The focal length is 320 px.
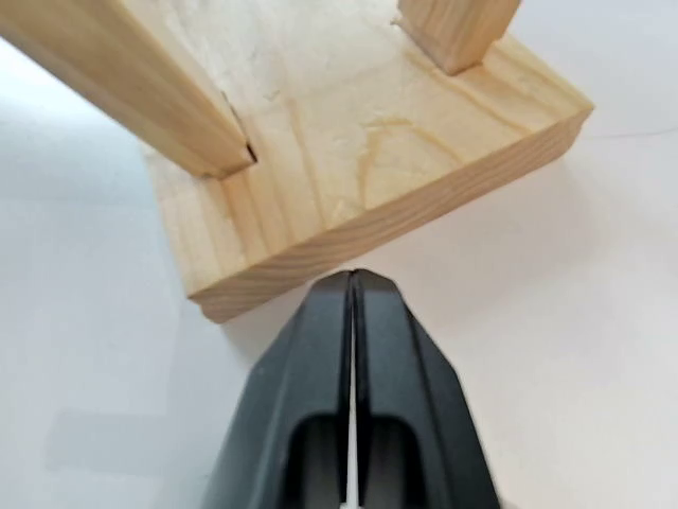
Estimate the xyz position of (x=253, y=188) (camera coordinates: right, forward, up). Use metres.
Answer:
(-0.030, 0.104, 0.026)

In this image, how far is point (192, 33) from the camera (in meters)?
0.139

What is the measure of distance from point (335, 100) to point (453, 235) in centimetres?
6.6

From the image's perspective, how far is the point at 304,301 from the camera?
2.93 inches

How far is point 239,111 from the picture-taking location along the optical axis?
0.119 meters

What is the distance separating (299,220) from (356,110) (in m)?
0.048

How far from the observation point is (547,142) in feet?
0.379

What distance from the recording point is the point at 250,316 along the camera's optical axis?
0.363 feet

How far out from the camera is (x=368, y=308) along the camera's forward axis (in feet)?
0.230

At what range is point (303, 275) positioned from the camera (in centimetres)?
11.2

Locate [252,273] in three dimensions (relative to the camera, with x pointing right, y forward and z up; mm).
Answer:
(-28, 97, -1)

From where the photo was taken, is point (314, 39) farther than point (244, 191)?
Yes

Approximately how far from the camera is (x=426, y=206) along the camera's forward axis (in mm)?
112

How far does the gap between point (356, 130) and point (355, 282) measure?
6.0cm

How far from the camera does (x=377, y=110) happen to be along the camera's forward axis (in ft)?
0.373

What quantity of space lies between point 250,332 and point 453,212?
0.087 metres

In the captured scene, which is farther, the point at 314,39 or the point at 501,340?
the point at 314,39

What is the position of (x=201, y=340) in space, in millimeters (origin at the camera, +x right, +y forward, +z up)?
(-48, 107, -24)

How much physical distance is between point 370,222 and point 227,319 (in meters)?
0.059

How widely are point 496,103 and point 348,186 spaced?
61 millimetres
